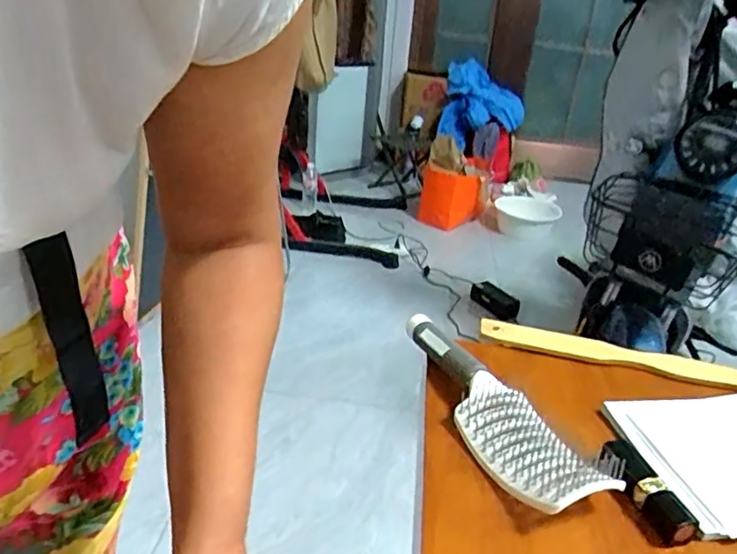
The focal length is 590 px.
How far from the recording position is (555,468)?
1.341 ft

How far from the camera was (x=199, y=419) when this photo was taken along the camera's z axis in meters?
0.387

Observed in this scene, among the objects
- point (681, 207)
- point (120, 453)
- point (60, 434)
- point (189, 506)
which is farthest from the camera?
point (681, 207)

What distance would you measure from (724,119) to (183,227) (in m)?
1.145

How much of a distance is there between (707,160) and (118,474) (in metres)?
1.189

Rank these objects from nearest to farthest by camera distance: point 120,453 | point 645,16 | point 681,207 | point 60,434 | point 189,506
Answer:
point 189,506
point 60,434
point 120,453
point 681,207
point 645,16

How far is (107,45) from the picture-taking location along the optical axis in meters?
0.256

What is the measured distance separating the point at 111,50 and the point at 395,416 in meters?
1.351

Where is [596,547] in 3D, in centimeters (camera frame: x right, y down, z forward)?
(15.1, 17.9, 38.8)

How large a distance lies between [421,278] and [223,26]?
192.5cm

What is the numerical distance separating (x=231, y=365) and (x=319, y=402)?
127.3 centimetres

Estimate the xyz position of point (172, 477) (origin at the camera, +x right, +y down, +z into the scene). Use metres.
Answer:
(-0.130, 0.133, 0.390)

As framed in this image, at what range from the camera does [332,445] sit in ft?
4.880

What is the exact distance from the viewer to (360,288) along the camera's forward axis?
2208mm

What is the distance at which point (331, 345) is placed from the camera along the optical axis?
6.402 ft

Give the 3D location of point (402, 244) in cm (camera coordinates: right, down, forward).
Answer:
(13.6, -12.9, 234.5)

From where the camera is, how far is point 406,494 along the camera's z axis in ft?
4.238

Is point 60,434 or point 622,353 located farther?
point 622,353

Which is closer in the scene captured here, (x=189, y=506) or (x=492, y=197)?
(x=189, y=506)

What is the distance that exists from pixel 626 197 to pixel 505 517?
919 millimetres

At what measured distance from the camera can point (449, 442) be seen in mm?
458

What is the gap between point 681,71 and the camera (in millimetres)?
1217
